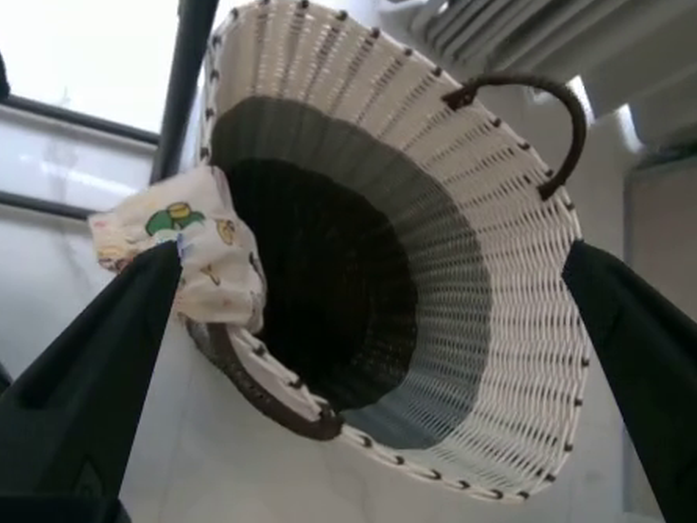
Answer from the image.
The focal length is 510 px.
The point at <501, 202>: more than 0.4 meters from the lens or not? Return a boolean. True
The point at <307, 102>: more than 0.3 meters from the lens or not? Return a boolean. True
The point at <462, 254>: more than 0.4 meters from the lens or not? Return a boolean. True
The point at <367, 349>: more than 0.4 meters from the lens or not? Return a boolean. True
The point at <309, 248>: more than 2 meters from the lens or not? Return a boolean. False
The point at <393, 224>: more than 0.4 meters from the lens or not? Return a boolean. True
